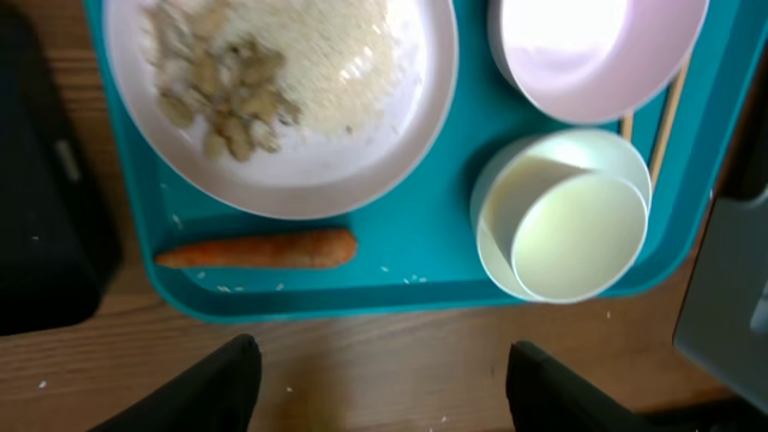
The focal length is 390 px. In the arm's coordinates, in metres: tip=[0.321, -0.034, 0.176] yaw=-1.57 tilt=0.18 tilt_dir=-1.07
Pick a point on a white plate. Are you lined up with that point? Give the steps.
White plate: at (310, 181)
Spot straight below the gripper: (342, 172)
Gap right in the picture ≈ -0.021 m
Gap up in the picture ≈ -0.005 m
Picture right, in the arm's axes = (cos(yaw), sin(yaw)) = (cos(-1.57), sin(-1.57)) = (0.001, -1.000)
Picture up, in the arm's axes = (-sin(yaw), cos(yaw)) = (1.000, 0.001)
Move = gap right · picture right + gap up · picture up = -0.021 · (0.001, -1.000) + (-0.005) · (1.000, 0.001) = (-0.005, 0.021) m
Target = tip + move = (0.321, -0.034) + (-0.005, 0.021) = (0.316, -0.013) m
Distance to move = √((-0.005)² + 0.021²) = 0.022 m
Lined up (within 0.02 m)? 0.022 ≥ 0.02, so no
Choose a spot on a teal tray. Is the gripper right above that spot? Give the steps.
Teal tray: at (412, 229)
Spot straight below the gripper: (342, 172)
Gap right in the picture ≈ 0.050 m
Gap up in the picture ≈ -0.046 m
Picture right, in the arm's axes = (cos(yaw), sin(yaw)) = (cos(-1.57), sin(-1.57)) = (0.001, -1.000)
Picture up, in the arm's axes = (-sin(yaw), cos(yaw)) = (1.000, 0.001)
Move = gap right · picture right + gap up · picture up = 0.050 · (0.001, -1.000) + (-0.046) · (1.000, 0.001) = (-0.046, -0.050) m
Target = tip + move = (0.321, -0.034) + (-0.046, -0.050) = (0.275, -0.084) m
Distance to move = √((-0.046)² + (-0.050)²) = 0.068 m
Lined up (within 0.02 m)? 0.068 ≥ 0.02, so no
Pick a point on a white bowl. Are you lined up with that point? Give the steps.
White bowl: at (591, 150)
Spot straight below the gripper: (342, 172)
Gap right in the picture ≈ 0.147 m
Gap up in the picture ≈ 0.020 m
Picture right, in the arm's axes = (cos(yaw), sin(yaw)) = (cos(-1.57), sin(-1.57)) = (0.001, -1.000)
Picture up, in the arm's axes = (-sin(yaw), cos(yaw)) = (1.000, 0.001)
Move = gap right · picture right + gap up · picture up = 0.147 · (0.001, -1.000) + 0.020 · (1.000, 0.001) = (0.020, -0.147) m
Target = tip + move = (0.321, -0.034) + (0.020, -0.147) = (0.341, -0.181) m
Distance to move = √(0.020² + (-0.147)²) = 0.148 m
Lined up (within 0.02 m)? 0.148 ≥ 0.02, so no
